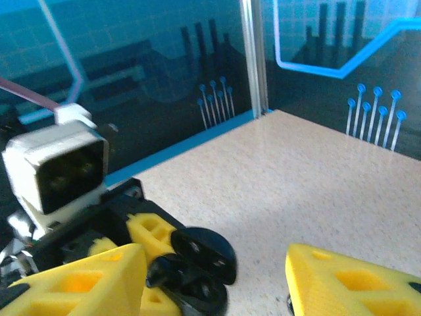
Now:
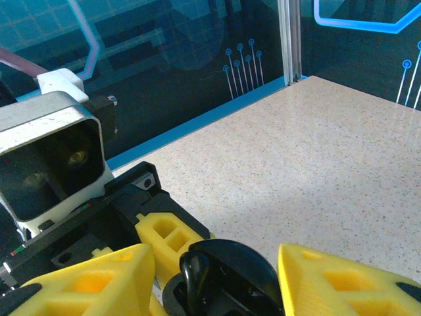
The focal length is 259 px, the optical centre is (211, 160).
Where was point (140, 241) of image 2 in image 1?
[130, 238]
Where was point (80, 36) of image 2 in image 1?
[65, 70]
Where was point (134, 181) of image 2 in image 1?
[124, 192]
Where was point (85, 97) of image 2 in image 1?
[94, 125]
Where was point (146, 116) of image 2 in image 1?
[124, 144]
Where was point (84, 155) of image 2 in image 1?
[91, 167]
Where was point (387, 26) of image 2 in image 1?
[333, 72]
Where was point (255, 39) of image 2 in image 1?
[226, 77]
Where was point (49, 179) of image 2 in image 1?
[68, 183]
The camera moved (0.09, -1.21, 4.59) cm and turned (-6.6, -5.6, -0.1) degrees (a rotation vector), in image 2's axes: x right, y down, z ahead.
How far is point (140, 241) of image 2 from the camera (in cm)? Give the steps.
Same point in image 1: (130, 238)
Lens distortion: small
With the camera's turn undone = (130, 238) rotated by (6.6, 5.6, 0.1) degrees = (159, 205)
Parallax in y = 205 − 241 = -36 px
Pixels from centre = 205 − 160 = 45 px
Depth = (focal length × move down − pixels from centre × move ahead) ÷ parallax = (259 × (-1.21) − 45 × 4.59) ÷ (-36) = (-313.39 − 206.55) ÷ (-36) = -519.94 ÷ (-36) = 14.4 cm
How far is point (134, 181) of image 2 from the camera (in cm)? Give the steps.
Same point in image 1: (124, 192)
Lens distortion: small
With the camera's turn undone = (124, 192) rotated by (6.6, 5.6, 0.1) degrees = (152, 161)
Parallax in y = 161 − 181 = -20 px
Pixels from centre = 161 − 160 = 1 px
Depth = (focal length × move down − pixels from centre × move ahead) ÷ parallax = (259 × (-1.21) − 1 × 4.59) ÷ (-20) = (-313.39 − 4.59) ÷ (-20) = -317.98 ÷ (-20) = 15.9 cm
